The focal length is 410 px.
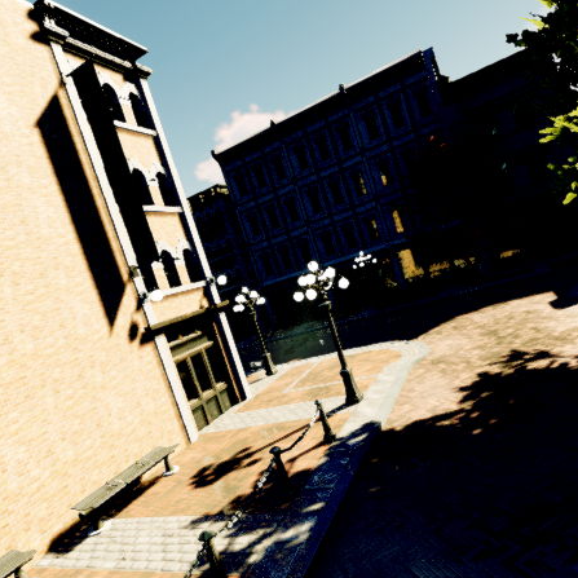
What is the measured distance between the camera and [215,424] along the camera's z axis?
40.1 feet

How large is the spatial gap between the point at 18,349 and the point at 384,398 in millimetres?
7852

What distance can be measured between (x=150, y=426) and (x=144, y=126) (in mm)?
9330

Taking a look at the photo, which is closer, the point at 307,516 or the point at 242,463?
the point at 307,516

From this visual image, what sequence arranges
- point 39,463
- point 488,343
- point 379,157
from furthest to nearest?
point 379,157 → point 488,343 → point 39,463

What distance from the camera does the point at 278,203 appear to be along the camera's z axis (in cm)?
2936

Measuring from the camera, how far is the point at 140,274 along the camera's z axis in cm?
1138

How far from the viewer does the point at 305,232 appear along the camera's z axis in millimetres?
28833

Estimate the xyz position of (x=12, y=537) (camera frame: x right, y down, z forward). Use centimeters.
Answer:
(-480, 434, 722)

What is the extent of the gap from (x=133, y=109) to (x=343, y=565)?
1363cm

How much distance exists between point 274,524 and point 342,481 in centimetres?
128

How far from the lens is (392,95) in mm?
25168

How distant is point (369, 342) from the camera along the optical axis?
17.5 m

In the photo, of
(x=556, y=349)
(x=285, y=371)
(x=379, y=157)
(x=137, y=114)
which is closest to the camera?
(x=556, y=349)

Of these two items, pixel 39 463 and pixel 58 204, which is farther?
pixel 58 204

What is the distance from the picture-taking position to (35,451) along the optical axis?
7.95 m

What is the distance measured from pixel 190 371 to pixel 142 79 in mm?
9400

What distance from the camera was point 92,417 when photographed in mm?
9116

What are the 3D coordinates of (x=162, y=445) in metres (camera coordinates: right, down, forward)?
(-3.19, 4.00, 10.47)

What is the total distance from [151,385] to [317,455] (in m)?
4.98

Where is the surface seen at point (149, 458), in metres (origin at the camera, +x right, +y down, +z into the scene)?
(-3.16, 3.88, 9.40)

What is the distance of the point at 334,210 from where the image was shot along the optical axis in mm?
27923

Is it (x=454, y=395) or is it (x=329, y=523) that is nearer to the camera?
(x=329, y=523)
